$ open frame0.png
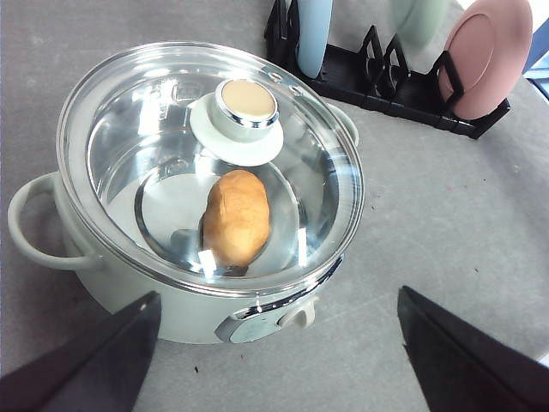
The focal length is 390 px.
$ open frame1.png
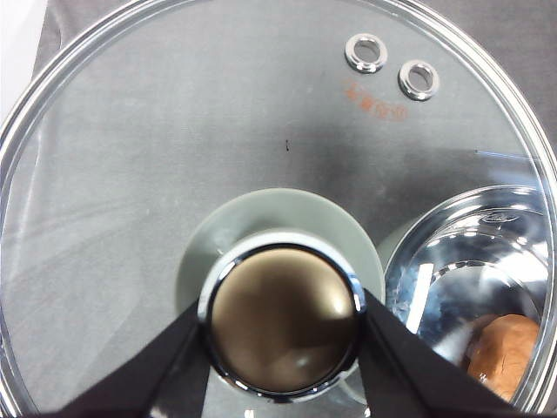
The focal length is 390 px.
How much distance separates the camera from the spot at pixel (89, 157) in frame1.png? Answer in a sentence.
The distance between the lens and the spot at pixel (89, 157) in frame1.png is 52.9 cm.
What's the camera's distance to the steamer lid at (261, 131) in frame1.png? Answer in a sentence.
The scene depth at the steamer lid at (261, 131) in frame1.png is 52.6 cm.
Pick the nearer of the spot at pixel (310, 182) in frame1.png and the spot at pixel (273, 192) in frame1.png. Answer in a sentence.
The nearer to the camera, of the spot at pixel (310, 182) in frame1.png and the spot at pixel (273, 192) in frame1.png, is the spot at pixel (273, 192) in frame1.png.
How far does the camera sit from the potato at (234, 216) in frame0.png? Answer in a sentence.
The depth of the potato at (234, 216) in frame0.png is 32.8 cm.
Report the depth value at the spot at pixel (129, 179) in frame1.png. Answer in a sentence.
Along the camera's viewing axis, the spot at pixel (129, 179) in frame1.png is 51.7 cm out.
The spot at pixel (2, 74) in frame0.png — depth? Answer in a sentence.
The camera sees the spot at pixel (2, 74) in frame0.png at a depth of 44.8 cm.
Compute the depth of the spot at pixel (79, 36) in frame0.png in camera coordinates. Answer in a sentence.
Measured from the camera, the spot at pixel (79, 36) in frame0.png is 51.8 cm away.
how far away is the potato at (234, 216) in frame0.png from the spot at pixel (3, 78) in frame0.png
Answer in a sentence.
Taking depth into account, the spot at pixel (3, 78) in frame0.png and the potato at (234, 216) in frame0.png are 34.0 cm apart.
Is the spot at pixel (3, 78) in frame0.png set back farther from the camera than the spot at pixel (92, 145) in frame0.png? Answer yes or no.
Yes
